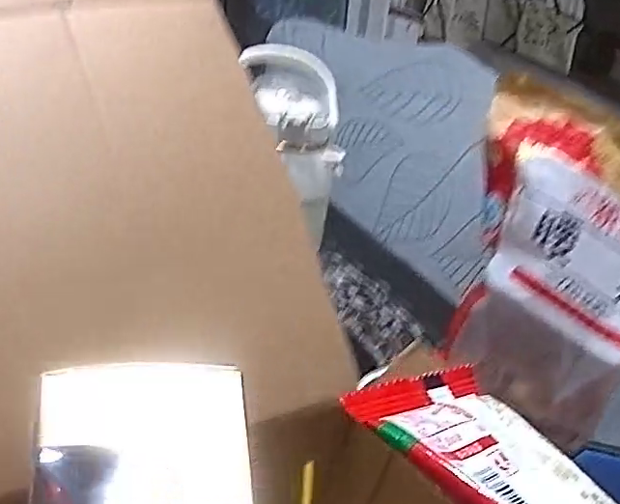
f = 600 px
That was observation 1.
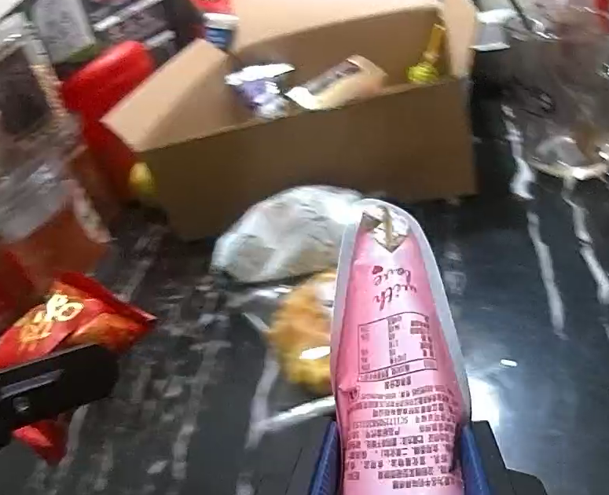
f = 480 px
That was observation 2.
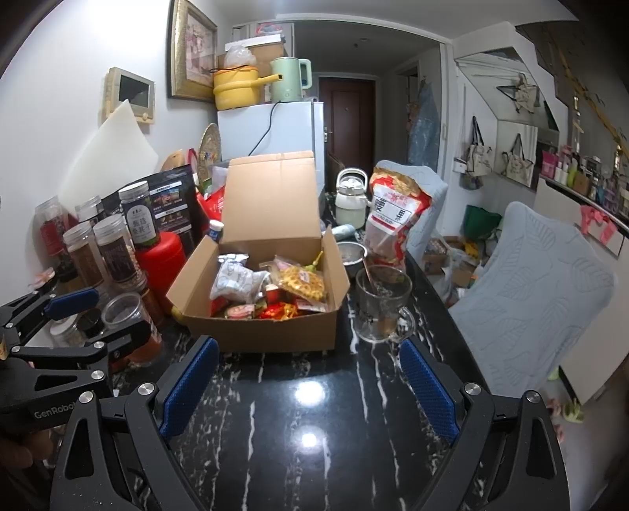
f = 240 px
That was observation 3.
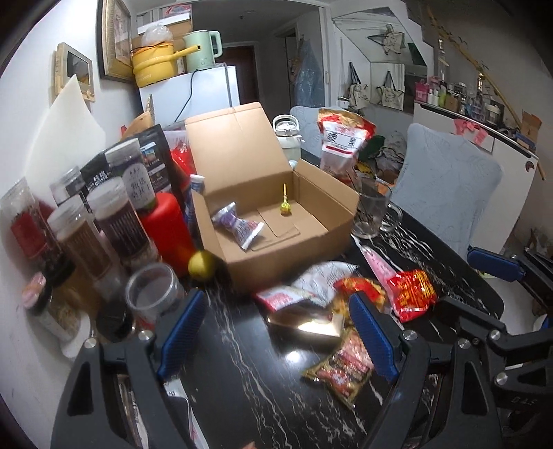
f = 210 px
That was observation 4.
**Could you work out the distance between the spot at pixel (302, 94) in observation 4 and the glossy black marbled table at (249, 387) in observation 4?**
96 in

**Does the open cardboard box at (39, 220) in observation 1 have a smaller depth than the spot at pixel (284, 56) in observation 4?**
yes

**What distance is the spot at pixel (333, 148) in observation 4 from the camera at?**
20 in

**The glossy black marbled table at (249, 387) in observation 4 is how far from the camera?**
9 in

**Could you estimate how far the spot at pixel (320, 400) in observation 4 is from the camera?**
8 in

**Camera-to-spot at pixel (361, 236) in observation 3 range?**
29 in

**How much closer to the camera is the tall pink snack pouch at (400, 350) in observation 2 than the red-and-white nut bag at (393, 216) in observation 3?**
14 in

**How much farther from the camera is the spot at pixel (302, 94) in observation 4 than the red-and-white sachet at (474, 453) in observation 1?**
71 in

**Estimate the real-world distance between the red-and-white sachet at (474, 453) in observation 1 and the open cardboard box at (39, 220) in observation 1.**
7 in

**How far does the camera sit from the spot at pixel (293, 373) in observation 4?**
10 in

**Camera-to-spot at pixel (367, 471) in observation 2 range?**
4 in

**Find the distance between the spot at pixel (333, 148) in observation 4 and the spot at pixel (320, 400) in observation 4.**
22 in

